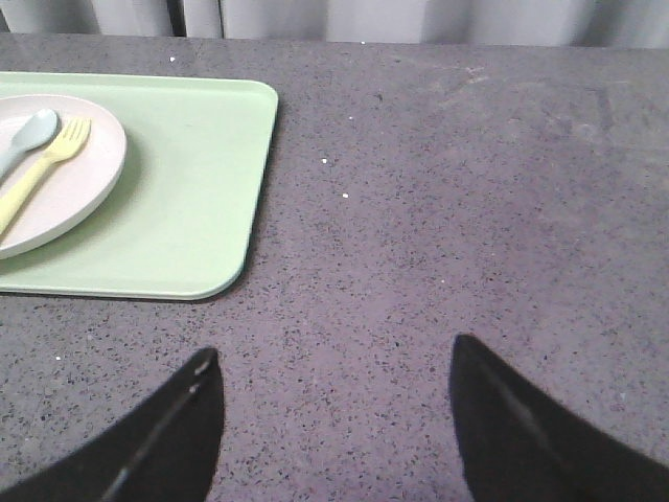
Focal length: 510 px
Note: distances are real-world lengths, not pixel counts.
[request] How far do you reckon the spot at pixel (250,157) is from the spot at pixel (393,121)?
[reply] 14.2 cm
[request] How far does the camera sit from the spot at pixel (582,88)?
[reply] 53.1 cm
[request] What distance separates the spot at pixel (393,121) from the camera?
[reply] 49.3 cm
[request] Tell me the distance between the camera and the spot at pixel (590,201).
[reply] 42.2 cm
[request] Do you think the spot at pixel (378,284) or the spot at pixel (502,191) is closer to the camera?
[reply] the spot at pixel (378,284)
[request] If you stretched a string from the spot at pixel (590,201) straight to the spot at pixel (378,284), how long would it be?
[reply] 19.6 cm
